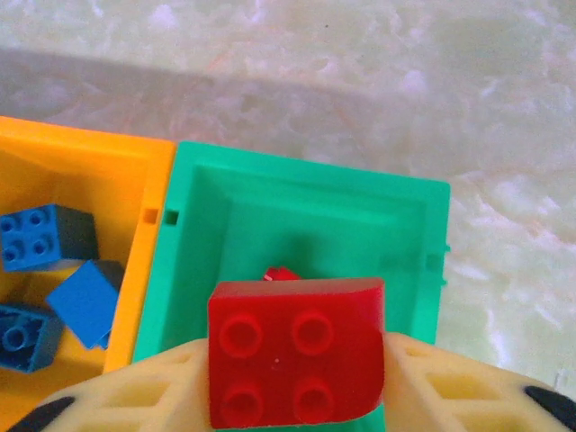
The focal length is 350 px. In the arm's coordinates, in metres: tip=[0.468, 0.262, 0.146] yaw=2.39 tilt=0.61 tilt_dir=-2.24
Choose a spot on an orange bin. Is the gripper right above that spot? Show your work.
Orange bin: at (114, 193)
Where the gripper would land: (297, 353)
Error right in the image: about -0.125 m
Error up in the image: about 0.079 m
Image right, in the arm's axes = (cos(yaw), sin(yaw)) = (cos(2.39), sin(2.39)) = (-0.731, 0.683)
Image up, in the arm's axes = (-sin(yaw), cos(yaw)) = (-0.683, -0.731)
Move = error right * image right + error up * image up = -0.125 * (-0.731, 0.683) + 0.079 * (-0.683, -0.731) = (0.037, -0.143) m
Target = tip + move = (0.468, 0.262) + (0.037, -0.143) = (0.505, 0.119) m
Distance to move = sqrt(0.037^2 + (-0.143)^2) = 0.148 m
Lined up (within 0.02 m)? 0.148 >= 0.02, so no
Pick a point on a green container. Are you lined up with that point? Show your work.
Green container: at (247, 211)
Where the gripper would land: (297, 353)
Error right in the image: about -0.037 m
Error up in the image: about 0.063 m
Image right, in the arm's axes = (cos(yaw), sin(yaw)) = (cos(2.39), sin(2.39)) = (-0.731, 0.683)
Image up, in the arm's axes = (-sin(yaw), cos(yaw)) = (-0.683, -0.731)
Move = error right * image right + error up * image up = -0.037 * (-0.731, 0.683) + 0.063 * (-0.683, -0.731) = (-0.016, -0.071) m
Target = tip + move = (0.468, 0.262) + (-0.016, -0.071) = (0.452, 0.191) m
Distance to move = sqrt((-0.016)^2 + (-0.071)^2) = 0.073 m
Lined up (within 0.02 m)? 0.073 >= 0.02, so no
